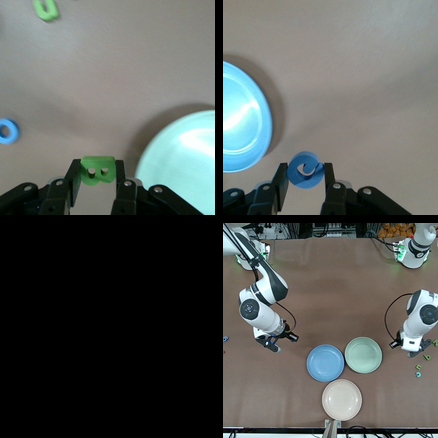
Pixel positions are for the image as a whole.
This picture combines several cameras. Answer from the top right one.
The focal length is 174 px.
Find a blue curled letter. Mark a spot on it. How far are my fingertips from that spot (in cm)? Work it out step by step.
Where the fingertips would meet: at (305, 171), depth ≈ 16.4 cm
Blue curled letter: at (306, 170), depth ≈ 14.7 cm
Forward = object depth − fingertip depth = 14.7 − 16.4 = -1.7 cm
Right of the fingertips ≈ 0.1 cm
Down from the fingertips ≈ -0.7 cm
Straight-line distance = √(forward² + right² + down²) = √((-1.7)² + 0.1² + (-0.7)²) = 1.8 cm
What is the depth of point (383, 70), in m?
0.249
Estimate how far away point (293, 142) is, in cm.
29.6
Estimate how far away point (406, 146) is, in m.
0.270
